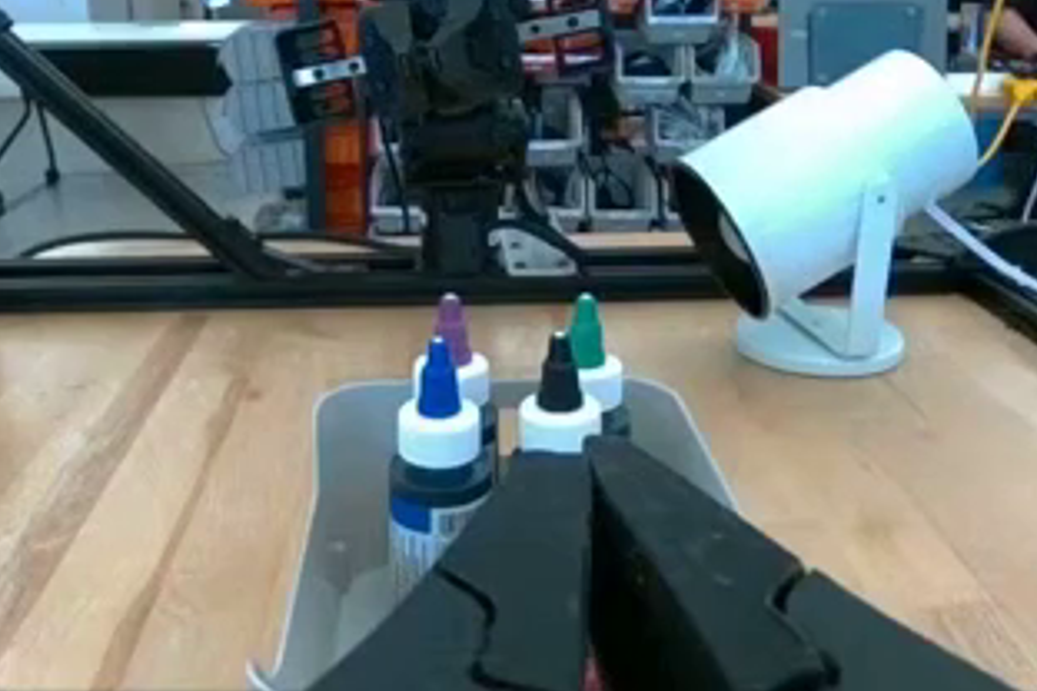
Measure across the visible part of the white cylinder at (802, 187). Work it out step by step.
Actual size ≈ 16.4 cm
Edges: (705, 252), (949, 90)
Apparent size = √((949 − 705)² + (252 − 90)²) = 293 px
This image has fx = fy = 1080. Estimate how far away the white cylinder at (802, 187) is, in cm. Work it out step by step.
Depth = focal length × actual size ÷ apparent size = 1080 × 16.4 ÷ 293 = 60.5 cm
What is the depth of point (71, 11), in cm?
460.3
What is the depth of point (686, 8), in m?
2.27
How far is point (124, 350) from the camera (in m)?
0.69
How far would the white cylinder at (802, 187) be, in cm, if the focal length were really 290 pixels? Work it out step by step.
Depth = focal length × actual size ÷ apparent size = 290 × 16.4 ÷ 293 = 16.2 cm
